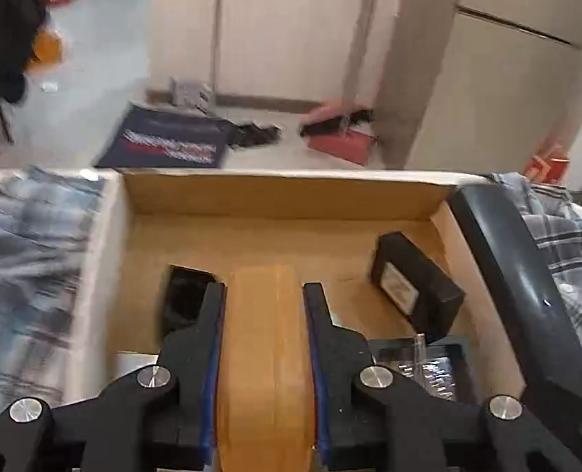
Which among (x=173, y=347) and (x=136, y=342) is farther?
(x=136, y=342)

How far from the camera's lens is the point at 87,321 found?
0.187 m

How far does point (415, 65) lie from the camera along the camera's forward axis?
129.9cm

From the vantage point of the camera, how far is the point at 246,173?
0.873ft

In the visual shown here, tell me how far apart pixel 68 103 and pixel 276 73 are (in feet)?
2.974

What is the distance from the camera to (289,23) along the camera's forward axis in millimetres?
1441

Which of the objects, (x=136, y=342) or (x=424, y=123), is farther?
(x=424, y=123)

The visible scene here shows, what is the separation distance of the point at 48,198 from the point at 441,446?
0.959 feet

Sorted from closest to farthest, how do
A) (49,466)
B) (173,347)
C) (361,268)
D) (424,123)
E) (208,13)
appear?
(49,466) < (173,347) < (361,268) < (424,123) < (208,13)

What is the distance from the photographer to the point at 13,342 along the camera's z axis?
0.678ft

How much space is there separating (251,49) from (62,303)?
148.2cm

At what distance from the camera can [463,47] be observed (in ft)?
3.540

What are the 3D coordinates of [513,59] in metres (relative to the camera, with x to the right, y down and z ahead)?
(0.697, -0.518, 1.103)

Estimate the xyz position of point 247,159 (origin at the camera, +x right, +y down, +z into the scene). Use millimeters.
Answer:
(-156, -272, 1498)

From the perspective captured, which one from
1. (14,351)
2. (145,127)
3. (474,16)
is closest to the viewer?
(14,351)

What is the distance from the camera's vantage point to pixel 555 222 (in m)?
0.326

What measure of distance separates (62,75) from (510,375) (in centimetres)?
212.0

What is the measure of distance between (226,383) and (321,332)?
2.6 cm

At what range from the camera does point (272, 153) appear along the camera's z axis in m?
1.548

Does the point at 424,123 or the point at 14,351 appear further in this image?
the point at 424,123

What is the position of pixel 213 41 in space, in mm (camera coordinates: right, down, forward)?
(-290, -730, 1465)

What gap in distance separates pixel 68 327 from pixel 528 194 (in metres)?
0.401

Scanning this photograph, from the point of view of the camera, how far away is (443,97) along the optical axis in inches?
47.52
